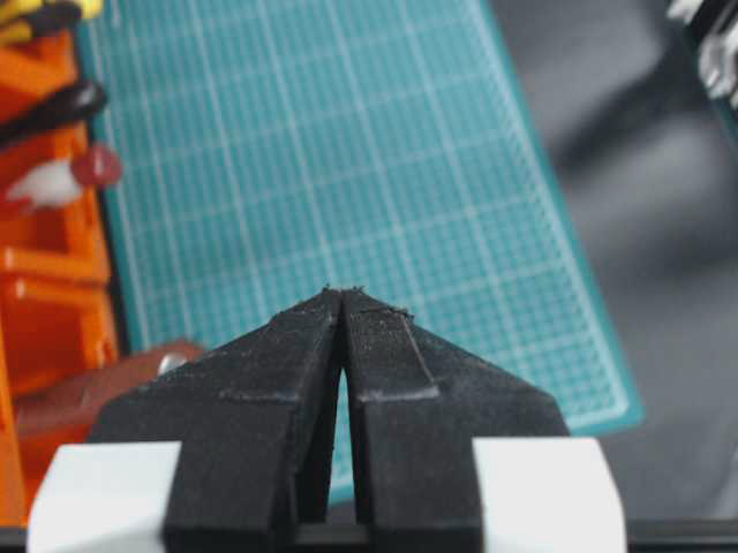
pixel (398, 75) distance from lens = 556 mm.
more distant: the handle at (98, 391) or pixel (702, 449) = Pixel (702, 449).
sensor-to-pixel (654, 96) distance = 578 mm.
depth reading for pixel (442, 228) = 522 mm.
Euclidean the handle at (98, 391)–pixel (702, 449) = 411 mm.
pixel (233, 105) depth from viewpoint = 564 mm.
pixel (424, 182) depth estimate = 532 mm.
